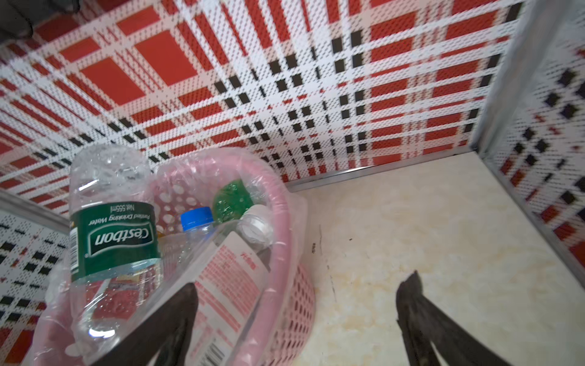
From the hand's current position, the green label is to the left.
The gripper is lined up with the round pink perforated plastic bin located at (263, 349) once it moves 0.022 m left and 0.068 m down.
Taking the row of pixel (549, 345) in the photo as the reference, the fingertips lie above it.
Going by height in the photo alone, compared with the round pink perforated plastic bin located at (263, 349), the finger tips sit higher.
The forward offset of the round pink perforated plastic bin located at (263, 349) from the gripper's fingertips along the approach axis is 0.013 m.
